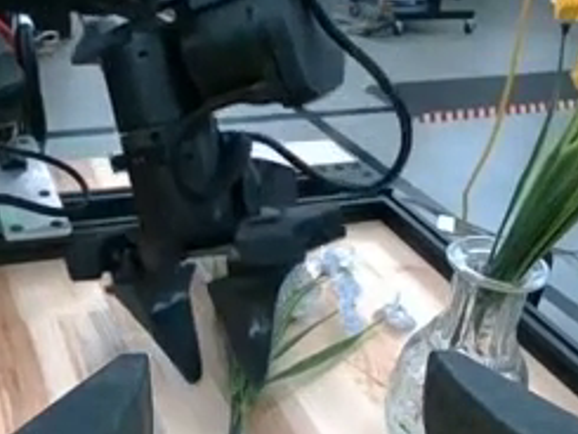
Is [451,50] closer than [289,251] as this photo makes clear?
No

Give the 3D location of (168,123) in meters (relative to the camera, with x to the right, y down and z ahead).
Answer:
(-0.064, -0.048, 0.398)

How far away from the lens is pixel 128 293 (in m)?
0.46

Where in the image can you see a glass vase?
(411, 397)

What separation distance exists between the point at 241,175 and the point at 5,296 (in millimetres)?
215

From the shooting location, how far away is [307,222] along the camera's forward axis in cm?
40.0

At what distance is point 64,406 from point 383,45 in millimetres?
4541

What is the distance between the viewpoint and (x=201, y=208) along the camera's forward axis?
419 mm

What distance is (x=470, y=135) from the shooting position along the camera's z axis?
11.232 feet

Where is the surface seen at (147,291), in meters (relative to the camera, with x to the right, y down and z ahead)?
(-0.086, 0.045, 0.455)

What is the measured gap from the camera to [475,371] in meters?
0.10

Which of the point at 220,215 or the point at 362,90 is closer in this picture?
the point at 220,215

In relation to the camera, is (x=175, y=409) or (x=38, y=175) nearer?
(x=175, y=409)

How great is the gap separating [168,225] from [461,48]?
4467 mm

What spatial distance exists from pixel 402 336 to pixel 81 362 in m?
0.23

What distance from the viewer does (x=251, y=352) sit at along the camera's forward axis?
16.71 inches

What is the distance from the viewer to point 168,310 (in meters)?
0.45

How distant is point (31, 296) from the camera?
0.54m
